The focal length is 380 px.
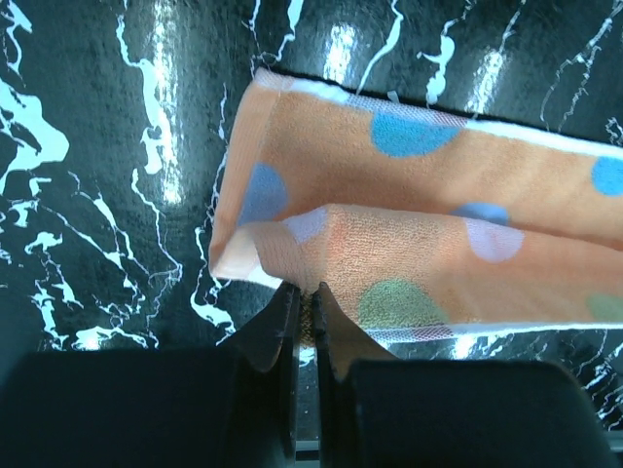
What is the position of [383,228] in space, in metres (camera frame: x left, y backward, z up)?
(-0.034, -0.187, 0.004)

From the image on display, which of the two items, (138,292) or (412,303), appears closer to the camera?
(412,303)

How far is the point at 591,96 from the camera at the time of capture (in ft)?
0.61

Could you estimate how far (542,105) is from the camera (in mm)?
186

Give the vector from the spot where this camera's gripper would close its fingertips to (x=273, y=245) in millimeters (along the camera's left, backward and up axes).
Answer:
(14, -5, 16)

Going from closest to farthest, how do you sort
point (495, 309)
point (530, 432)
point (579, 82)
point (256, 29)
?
point (530, 432) → point (256, 29) → point (579, 82) → point (495, 309)

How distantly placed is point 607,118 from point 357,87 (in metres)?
0.13

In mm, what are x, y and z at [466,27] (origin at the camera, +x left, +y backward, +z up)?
(-66, -161, 90)

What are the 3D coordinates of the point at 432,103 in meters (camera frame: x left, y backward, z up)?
(-0.057, -0.179, 0.063)

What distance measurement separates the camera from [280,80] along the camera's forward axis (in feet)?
0.54

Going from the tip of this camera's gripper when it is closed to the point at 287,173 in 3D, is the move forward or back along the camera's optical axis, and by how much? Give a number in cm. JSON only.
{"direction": "forward", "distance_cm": 4.1}

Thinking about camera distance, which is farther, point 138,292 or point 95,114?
point 138,292

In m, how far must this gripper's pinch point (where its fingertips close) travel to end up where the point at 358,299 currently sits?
0.04

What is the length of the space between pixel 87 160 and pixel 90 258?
2.43 inches

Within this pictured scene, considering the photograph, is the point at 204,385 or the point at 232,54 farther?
the point at 232,54

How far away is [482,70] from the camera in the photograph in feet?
0.56

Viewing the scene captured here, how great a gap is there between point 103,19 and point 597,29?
0.685 feet

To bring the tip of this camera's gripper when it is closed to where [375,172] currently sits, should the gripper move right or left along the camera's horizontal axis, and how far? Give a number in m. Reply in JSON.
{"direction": "right", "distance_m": 0.034}

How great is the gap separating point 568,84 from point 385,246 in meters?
0.12

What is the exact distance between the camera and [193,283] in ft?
0.76

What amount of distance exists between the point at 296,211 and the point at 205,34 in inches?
3.55

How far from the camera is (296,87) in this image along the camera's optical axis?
167 mm

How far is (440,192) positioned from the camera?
0.21 m

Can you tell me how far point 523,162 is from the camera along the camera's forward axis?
0.20m

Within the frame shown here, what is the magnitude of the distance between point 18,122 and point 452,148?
202 mm

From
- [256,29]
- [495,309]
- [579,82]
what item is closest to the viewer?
[256,29]

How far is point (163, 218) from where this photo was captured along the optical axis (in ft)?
0.66
